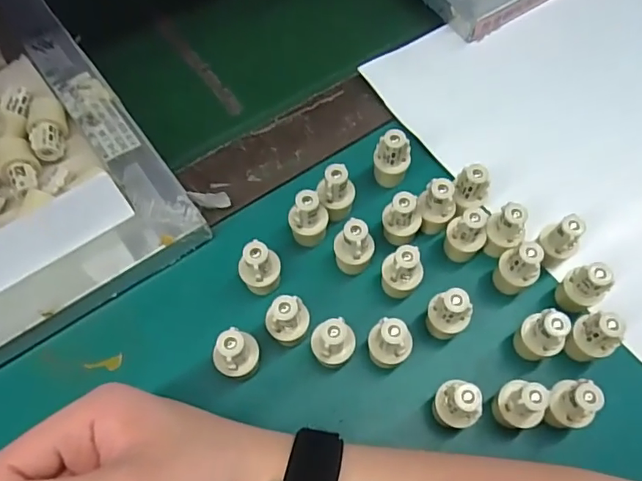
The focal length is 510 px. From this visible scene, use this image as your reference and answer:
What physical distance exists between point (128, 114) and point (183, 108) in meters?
0.042

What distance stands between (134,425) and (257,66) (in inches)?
12.12

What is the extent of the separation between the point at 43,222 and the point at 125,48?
179mm

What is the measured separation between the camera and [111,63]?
0.391 m

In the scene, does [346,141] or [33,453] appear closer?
[33,453]

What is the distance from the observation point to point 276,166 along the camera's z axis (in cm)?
35.5

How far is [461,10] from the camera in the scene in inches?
15.49

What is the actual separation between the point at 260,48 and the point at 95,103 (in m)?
0.148

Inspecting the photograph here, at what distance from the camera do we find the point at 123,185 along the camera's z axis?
12.78 inches

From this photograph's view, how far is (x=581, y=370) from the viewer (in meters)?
0.294

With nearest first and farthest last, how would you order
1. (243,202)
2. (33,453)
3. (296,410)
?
1. (33,453)
2. (296,410)
3. (243,202)

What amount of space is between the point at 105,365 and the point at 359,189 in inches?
7.44

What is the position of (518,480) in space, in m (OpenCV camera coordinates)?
(0.084, 0.103, 0.215)

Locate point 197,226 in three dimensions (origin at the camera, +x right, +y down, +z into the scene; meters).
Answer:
(-0.074, -0.008, 0.313)

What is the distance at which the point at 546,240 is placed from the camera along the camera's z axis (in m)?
0.304

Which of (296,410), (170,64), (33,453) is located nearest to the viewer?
(33,453)

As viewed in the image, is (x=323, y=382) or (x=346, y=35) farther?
(x=346, y=35)

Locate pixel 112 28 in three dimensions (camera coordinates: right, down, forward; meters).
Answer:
(-0.164, -0.167, 0.414)

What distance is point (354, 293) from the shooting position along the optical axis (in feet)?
1.037

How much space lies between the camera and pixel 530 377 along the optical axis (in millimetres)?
294

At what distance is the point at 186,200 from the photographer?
32.2 centimetres

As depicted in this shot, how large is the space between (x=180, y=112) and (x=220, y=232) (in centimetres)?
10.7

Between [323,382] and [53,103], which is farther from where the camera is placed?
[53,103]
